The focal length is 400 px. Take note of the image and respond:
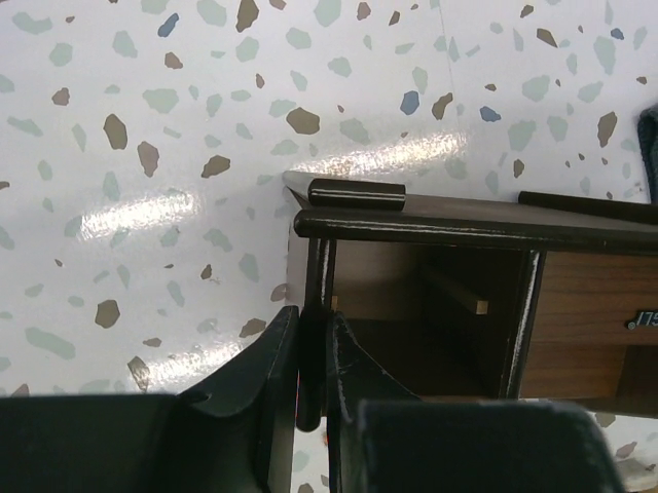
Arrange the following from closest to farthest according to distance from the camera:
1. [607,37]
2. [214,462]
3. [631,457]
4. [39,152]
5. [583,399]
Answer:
[214,462] → [583,399] → [39,152] → [607,37] → [631,457]

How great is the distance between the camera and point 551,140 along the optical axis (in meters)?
0.282

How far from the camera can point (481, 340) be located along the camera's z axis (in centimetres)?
16.8

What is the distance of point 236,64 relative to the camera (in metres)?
0.243

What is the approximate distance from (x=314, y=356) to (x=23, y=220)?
0.214 meters

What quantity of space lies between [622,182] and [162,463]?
35.4cm

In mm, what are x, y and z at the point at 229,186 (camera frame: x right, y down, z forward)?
(-67, -40, 253)

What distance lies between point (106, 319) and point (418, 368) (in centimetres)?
19.9

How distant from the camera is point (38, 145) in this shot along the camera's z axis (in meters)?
0.232

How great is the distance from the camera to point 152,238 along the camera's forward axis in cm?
25.0

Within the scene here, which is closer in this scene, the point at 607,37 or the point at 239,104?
the point at 239,104

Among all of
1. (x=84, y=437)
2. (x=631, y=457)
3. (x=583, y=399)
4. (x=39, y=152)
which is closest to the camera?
(x=84, y=437)

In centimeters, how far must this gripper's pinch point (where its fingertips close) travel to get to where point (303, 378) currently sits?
2.3

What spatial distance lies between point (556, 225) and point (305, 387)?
9.9 centimetres

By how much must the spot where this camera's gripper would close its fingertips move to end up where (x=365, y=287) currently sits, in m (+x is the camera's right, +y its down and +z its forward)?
(0.026, -0.002, 0.092)

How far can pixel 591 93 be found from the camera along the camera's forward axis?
28.1cm

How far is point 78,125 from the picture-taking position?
234 mm

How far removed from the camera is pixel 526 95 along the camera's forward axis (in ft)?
0.900

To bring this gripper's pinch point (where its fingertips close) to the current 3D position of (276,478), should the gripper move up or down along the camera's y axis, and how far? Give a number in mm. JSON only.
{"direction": "down", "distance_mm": 24}

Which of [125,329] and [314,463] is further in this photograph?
[314,463]

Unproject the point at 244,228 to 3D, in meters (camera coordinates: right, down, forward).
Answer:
(-0.059, -0.014, 0.258)

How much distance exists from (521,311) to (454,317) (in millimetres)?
52

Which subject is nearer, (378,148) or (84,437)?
(84,437)

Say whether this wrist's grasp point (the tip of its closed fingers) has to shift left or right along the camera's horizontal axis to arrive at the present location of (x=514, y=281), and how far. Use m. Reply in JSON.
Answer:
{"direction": "right", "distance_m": 0.074}

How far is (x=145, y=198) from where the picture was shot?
246mm

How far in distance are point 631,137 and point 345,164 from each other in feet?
0.704

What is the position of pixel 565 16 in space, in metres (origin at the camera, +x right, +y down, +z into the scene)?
(0.157, -0.159, 0.270)
